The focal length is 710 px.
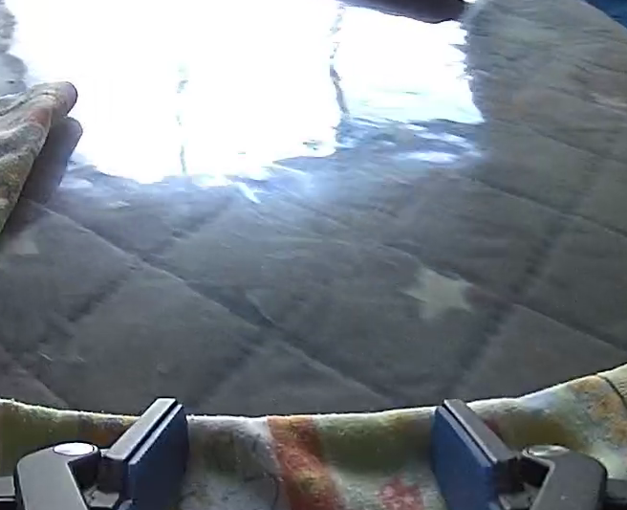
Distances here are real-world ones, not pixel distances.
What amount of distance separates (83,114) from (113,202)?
83 mm

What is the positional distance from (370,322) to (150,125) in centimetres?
15.3

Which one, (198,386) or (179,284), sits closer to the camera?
(198,386)

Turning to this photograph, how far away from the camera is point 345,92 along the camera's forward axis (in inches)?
13.02

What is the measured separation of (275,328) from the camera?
204 millimetres

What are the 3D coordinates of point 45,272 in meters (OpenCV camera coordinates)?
(-0.089, 0.006, 0.224)

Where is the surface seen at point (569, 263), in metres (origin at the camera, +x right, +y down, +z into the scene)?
(0.085, 0.003, 0.227)

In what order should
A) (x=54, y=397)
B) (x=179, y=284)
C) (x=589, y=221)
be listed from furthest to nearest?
(x=589, y=221)
(x=179, y=284)
(x=54, y=397)

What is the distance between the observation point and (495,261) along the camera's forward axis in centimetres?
22.8

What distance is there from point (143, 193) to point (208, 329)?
8.0 cm

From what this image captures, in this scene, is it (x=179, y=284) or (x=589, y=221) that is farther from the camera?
(x=589, y=221)

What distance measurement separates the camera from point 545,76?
35.1cm

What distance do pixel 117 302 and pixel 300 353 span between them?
60mm

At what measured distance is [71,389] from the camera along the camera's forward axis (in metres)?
0.18

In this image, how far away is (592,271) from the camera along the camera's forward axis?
0.733 ft

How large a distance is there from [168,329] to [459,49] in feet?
0.82

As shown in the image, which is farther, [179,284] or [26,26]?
[26,26]

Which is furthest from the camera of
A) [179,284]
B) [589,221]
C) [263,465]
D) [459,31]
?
[459,31]

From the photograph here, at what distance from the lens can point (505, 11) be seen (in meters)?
0.43

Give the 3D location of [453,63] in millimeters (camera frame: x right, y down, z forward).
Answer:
(74, -100, 361)

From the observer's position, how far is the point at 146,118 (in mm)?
310

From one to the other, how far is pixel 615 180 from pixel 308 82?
15.2cm

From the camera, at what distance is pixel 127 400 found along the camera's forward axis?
182mm
